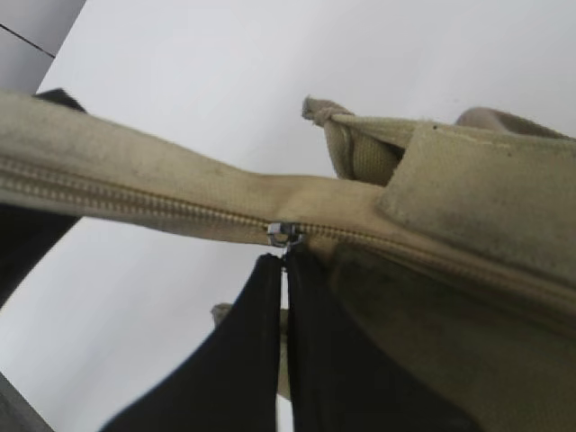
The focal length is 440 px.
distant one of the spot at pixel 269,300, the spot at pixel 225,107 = the spot at pixel 225,107
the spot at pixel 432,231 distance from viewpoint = 4.5 in
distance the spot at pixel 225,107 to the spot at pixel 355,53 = 5.0 in
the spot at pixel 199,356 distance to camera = 2.9 in
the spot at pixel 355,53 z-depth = 14.1 in
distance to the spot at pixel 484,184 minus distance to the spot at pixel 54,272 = -13.6 in
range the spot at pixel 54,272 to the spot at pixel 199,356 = 17.7 in
